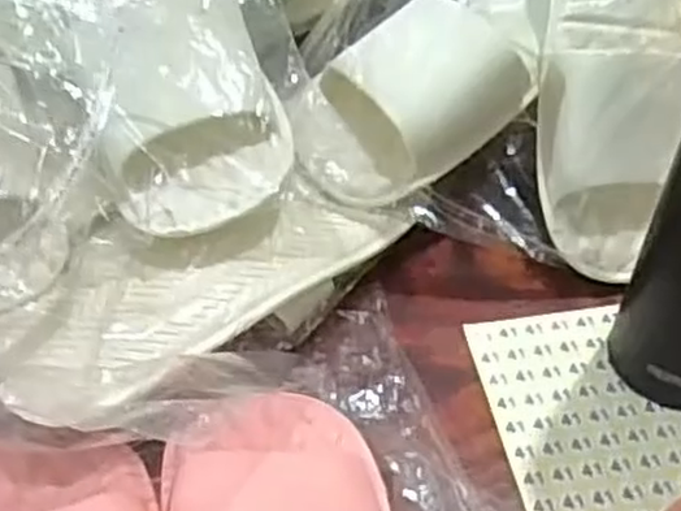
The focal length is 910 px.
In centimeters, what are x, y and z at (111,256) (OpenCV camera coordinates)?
(-11.4, 0.1, 44.3)

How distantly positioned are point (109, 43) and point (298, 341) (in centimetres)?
17.6

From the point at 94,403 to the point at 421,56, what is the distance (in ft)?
0.749

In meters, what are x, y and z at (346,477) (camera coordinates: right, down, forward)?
(0.002, 0.098, 0.401)

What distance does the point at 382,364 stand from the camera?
1.519ft

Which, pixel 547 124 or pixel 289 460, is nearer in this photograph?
pixel 289 460

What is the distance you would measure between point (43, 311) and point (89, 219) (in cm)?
5.4

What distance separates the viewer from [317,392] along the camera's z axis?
0.447 metres

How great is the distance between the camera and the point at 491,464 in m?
0.432

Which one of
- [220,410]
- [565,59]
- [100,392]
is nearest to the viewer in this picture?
[100,392]

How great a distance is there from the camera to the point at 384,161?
49.2cm

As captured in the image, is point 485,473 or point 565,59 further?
point 565,59

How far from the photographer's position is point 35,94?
45.1cm

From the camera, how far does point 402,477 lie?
419 mm

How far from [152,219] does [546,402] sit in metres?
0.215

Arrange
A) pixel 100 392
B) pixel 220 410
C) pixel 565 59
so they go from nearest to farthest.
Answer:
pixel 100 392, pixel 220 410, pixel 565 59

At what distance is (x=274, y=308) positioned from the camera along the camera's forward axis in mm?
441

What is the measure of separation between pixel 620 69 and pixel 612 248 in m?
0.096

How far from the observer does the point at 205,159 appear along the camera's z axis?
1.507 ft

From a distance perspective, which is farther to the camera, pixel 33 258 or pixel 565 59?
pixel 565 59

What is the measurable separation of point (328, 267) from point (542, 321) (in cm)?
12.2

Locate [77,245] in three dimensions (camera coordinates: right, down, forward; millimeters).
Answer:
(-131, -5, 442)

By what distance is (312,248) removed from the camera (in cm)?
46.1
